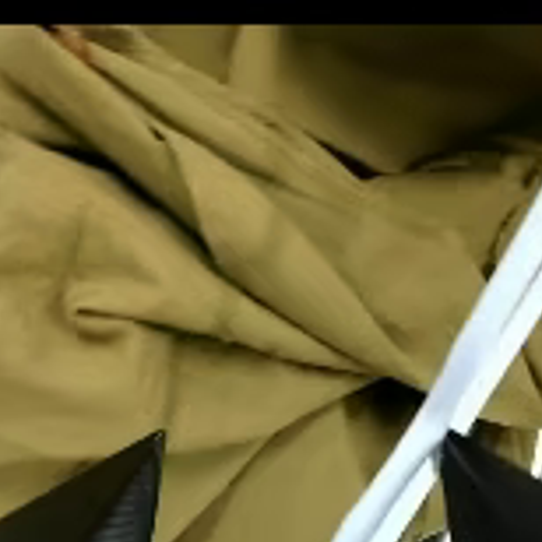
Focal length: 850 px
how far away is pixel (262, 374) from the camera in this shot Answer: about 281 mm
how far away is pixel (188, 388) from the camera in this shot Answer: about 273 mm
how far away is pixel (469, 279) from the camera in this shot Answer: about 299 mm
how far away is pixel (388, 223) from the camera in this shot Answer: about 283 mm
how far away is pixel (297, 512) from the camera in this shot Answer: about 304 mm
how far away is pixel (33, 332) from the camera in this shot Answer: about 255 mm
